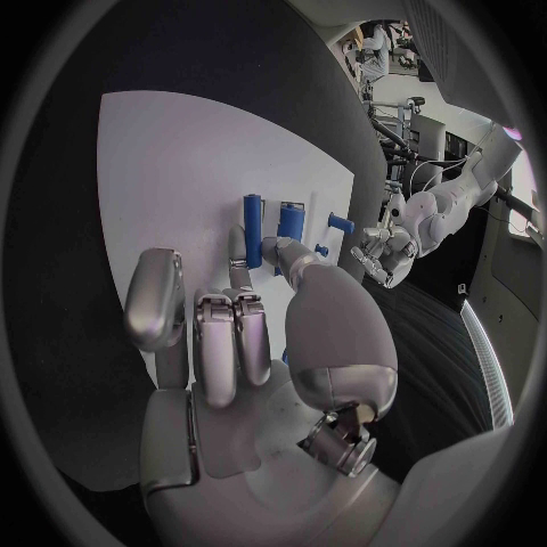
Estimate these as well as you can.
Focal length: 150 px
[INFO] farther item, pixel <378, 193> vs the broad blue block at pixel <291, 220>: Pixel <378, 193>
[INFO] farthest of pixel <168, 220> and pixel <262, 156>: Pixel <262, 156>
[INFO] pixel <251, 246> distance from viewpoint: 128 mm
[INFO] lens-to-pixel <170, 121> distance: 72 mm
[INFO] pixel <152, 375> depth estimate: 117 mm
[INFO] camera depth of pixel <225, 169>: 113 mm
